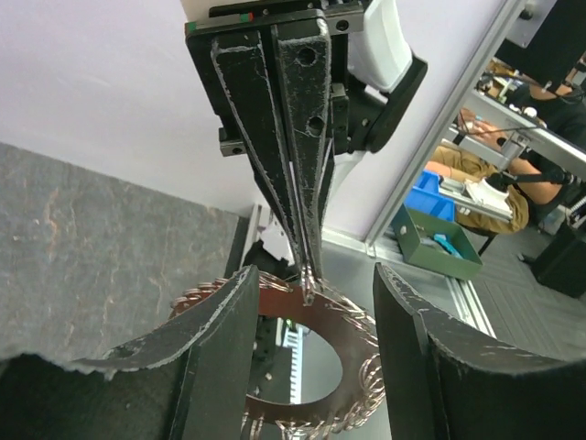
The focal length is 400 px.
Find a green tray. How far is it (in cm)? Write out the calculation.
Location: (441, 265)
Edge pixels: (394, 230), (480, 260)
Apparent size = sqrt((480 - 394)**2 + (260 - 230)**2) = 91 px
Physical size ~ 23.8 cm
Depth = focal length * physical size / apparent size = 400 * 23.8 / 91 = 104.6 cm
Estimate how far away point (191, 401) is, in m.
0.068
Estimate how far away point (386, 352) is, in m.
0.116
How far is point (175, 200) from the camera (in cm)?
83.3
